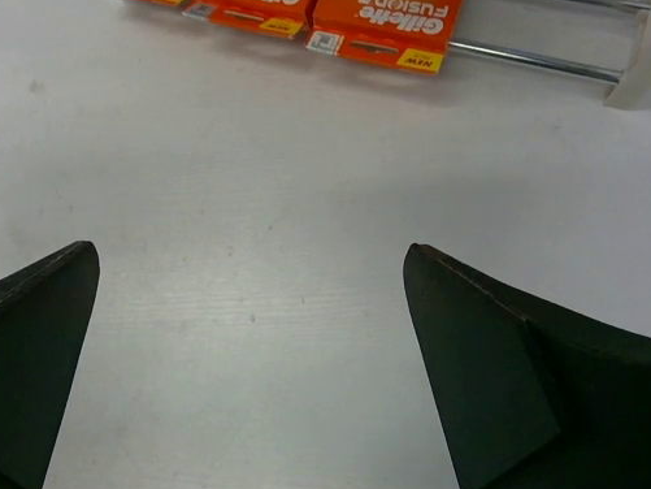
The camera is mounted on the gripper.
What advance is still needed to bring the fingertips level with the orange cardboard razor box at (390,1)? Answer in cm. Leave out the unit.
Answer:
25.3
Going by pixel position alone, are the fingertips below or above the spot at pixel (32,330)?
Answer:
above
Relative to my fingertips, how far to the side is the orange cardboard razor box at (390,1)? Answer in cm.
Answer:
10.3 to the right
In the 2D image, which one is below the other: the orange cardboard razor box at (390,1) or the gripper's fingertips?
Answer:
the gripper's fingertips
